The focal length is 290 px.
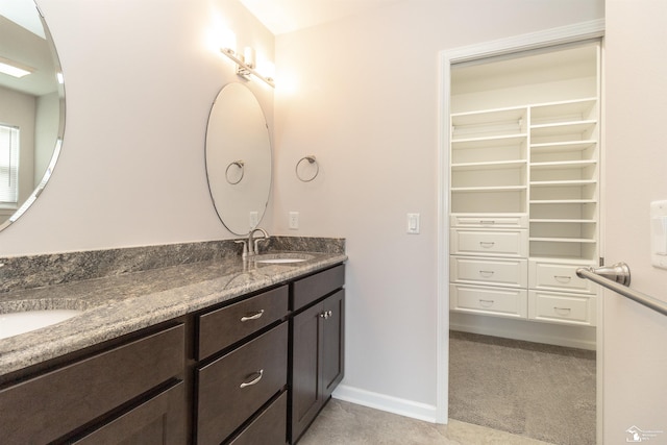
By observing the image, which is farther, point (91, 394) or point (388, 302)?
point (388, 302)

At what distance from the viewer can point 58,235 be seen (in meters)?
1.00

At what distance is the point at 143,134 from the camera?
127 cm

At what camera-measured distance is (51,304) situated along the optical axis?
0.80 m

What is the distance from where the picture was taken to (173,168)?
141 cm

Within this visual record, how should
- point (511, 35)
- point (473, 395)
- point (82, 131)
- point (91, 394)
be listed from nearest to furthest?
point (91, 394) → point (82, 131) → point (511, 35) → point (473, 395)

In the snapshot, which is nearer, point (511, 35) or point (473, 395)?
point (511, 35)

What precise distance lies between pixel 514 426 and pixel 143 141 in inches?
94.2

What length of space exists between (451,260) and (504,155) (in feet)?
3.92

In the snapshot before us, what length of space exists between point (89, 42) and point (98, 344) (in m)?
1.12

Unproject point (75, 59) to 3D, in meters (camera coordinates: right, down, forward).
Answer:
(-0.92, -0.58, 1.04)

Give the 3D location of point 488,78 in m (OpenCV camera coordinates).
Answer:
(1.54, -1.43, 2.90)

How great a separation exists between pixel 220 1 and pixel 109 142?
43.7 inches

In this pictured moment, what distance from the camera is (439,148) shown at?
66.4 inches

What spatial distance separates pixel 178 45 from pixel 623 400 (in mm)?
2069

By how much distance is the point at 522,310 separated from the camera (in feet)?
8.43

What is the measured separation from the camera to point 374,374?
183cm

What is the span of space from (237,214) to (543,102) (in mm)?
3008

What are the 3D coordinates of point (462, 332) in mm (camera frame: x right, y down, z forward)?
(1351, 1159, 3051)

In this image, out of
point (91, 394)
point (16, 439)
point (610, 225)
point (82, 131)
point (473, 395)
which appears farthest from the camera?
point (473, 395)

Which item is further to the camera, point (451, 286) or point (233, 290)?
point (451, 286)

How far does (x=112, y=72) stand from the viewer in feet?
3.79

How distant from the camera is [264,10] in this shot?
6.25 feet
